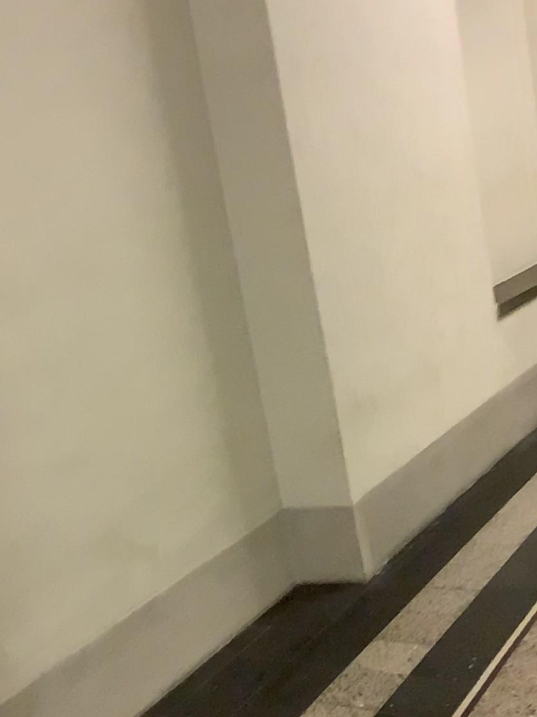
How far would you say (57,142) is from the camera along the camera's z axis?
293 centimetres

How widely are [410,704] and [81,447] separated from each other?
1159mm

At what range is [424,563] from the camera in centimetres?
378

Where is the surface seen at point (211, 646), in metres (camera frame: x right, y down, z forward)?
(-0.19, 0.96, 3.39)

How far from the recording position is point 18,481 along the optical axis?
271cm

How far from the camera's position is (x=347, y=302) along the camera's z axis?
3801 millimetres

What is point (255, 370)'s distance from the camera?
12.0 ft

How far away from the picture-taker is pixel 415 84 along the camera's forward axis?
4494 millimetres

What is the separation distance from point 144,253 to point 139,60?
0.62 metres

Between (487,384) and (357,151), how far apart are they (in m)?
1.48

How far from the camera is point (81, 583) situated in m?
2.89

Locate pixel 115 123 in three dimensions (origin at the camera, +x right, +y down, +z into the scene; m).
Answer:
(-0.47, -0.72, 3.17)

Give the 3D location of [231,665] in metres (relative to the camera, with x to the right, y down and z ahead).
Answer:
(-0.12, 0.98, 3.26)

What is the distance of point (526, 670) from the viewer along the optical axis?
2.88 meters

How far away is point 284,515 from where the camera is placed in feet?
12.3
